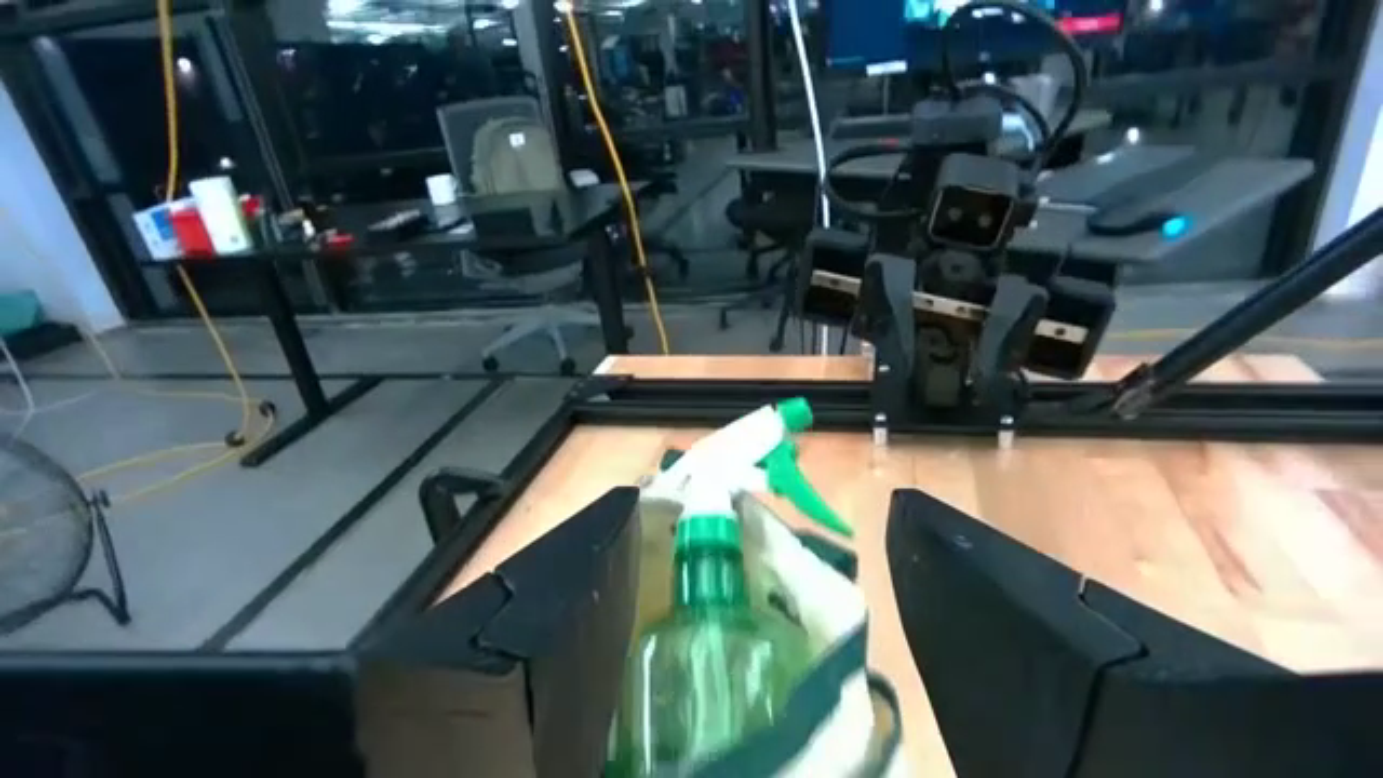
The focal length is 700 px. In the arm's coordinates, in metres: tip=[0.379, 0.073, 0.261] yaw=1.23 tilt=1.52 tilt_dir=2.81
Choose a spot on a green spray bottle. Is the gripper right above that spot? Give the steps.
Green spray bottle: pixel (705, 595)
Going straight down, the gripper lands: below the image
Offset right in the image: about -0.020 m
Offset up in the image: about 0.133 m
Image right, in the arm's axes = (cos(yaw), sin(yaw)) = (cos(1.23), sin(1.23)) = (0.334, 0.942)
Image up, in the arm's axes = (-sin(yaw), cos(yaw)) = (-0.942, 0.334)
Move = offset right * image right + offset up * image up = -0.020 * (0.334, 0.942) + 0.133 * (-0.942, 0.334) = (-0.132, 0.026) m
New position = tip + move = (0.379, 0.073) + (-0.132, 0.026) = (0.247, 0.099) m
Length of the move = sqrt((-0.132)^2 + 0.026^2) = 0.135 m
Lined up (within 0.02 m)? 0.135 >= 0.02, so no
